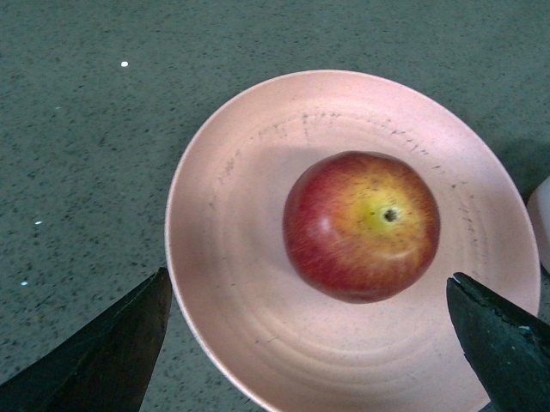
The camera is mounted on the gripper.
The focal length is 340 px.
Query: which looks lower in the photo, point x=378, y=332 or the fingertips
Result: Point x=378, y=332
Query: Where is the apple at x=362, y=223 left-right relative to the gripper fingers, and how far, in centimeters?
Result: 3.0 centimeters to the right
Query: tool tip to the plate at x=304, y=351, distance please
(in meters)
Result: 0.104 meters
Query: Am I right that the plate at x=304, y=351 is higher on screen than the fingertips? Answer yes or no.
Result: No
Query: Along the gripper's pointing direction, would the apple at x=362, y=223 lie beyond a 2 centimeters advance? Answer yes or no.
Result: Yes
